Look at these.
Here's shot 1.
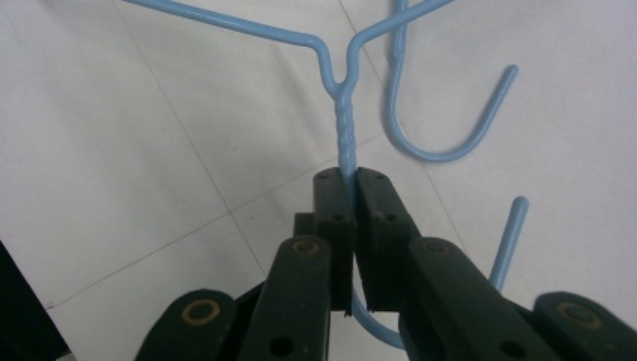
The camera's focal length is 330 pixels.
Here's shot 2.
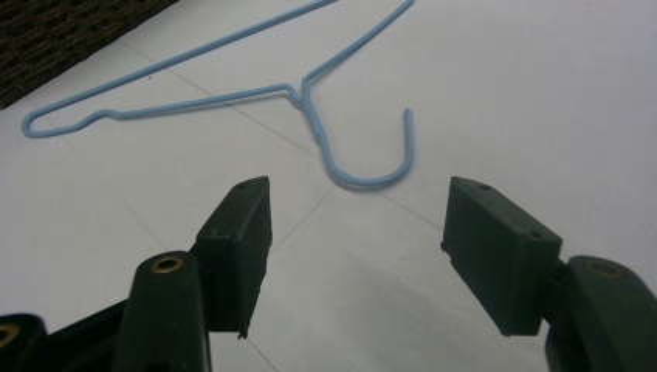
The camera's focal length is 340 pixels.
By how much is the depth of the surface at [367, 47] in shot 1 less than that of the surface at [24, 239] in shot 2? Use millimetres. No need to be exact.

46 mm

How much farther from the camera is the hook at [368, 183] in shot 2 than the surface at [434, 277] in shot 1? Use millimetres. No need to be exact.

114 mm

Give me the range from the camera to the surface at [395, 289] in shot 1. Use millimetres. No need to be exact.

About 75 mm

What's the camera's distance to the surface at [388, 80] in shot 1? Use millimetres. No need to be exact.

About 151 mm

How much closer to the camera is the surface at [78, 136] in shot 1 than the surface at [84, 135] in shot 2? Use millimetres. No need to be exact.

87 mm

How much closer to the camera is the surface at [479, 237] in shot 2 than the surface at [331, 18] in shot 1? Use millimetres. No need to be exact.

63 mm

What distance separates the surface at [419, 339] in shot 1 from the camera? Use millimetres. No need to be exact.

About 65 mm

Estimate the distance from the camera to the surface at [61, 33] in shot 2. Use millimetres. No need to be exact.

About 286 mm

